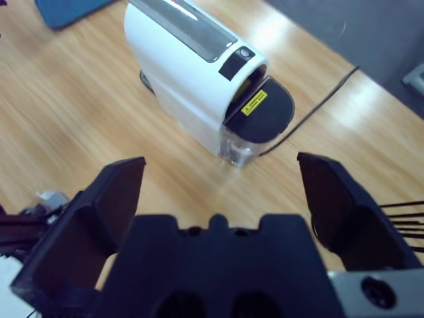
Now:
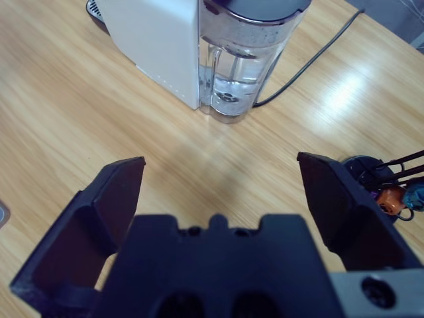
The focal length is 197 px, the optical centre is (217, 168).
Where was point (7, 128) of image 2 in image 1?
[89, 167]
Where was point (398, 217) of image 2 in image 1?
hidden
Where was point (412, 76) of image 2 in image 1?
[393, 128]
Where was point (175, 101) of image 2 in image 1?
[202, 150]
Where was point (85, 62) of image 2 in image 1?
[140, 119]
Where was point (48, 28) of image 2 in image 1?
[111, 89]
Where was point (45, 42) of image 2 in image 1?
[110, 101]
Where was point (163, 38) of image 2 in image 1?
[199, 125]
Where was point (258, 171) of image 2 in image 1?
[259, 204]
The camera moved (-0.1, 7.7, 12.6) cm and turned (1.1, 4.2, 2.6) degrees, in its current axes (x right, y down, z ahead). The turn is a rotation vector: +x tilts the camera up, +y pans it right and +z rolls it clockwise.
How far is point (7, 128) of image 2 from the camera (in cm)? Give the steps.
Match in image 1: (89, 167)
Lens distortion: too large to triangulate
Depth ~ 27.4 cm
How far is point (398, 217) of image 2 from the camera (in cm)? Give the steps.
Match in image 1: hidden, so can't triangulate
Depth ~ 27.8 cm
